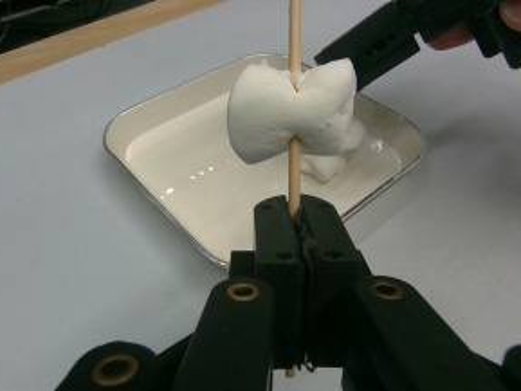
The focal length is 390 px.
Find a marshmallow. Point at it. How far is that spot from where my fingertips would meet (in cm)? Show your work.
Where the fingertips would meet: pixel (287, 242), depth ≈ 11.4 cm
Marshmallow: pixel (276, 112), depth ≈ 10.8 cm
Forward = object depth - fingertip depth = 10.8 - 11.4 = -0.6 cm
Right of the fingertips ≈ -0.3 cm
Down from the fingertips ≈ -3.6 cm
Total distance = sqrt(forward^2 + right^2 + down^2) = sqrt((-0.6)^2 + (-0.3)^2 + (-3.6)^2) = 3.7 cm
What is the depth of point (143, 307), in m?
0.183
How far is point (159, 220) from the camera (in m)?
0.216
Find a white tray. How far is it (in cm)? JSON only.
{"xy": [164, 139], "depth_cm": 25.7}
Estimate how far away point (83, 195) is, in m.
0.230
